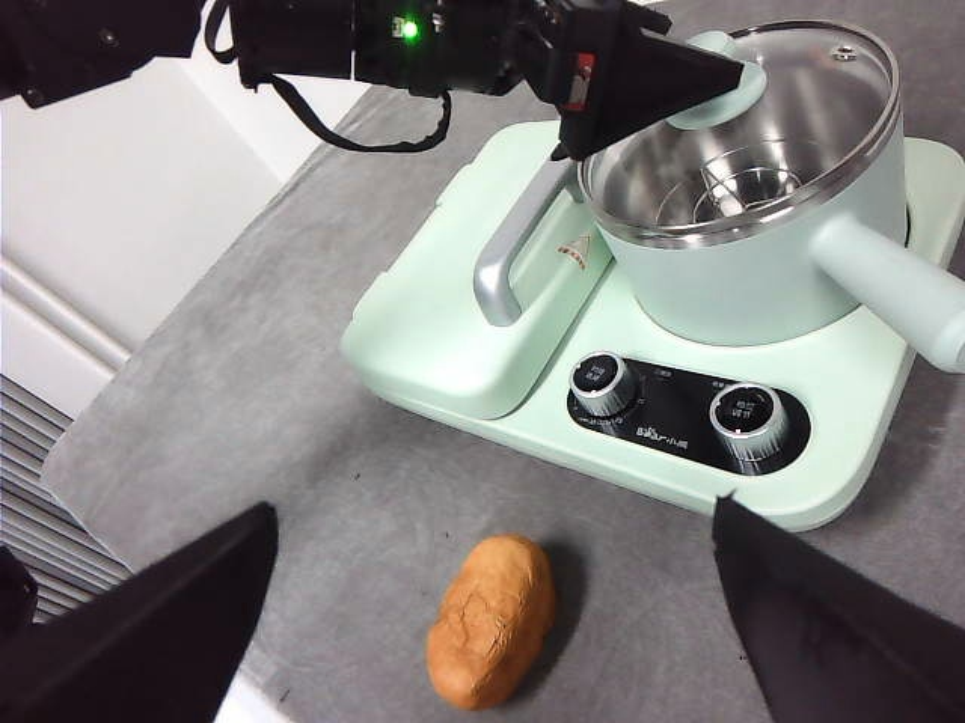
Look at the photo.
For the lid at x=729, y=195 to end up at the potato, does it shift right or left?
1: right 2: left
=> 2: left
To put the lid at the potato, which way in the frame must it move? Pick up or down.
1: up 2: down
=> 2: down
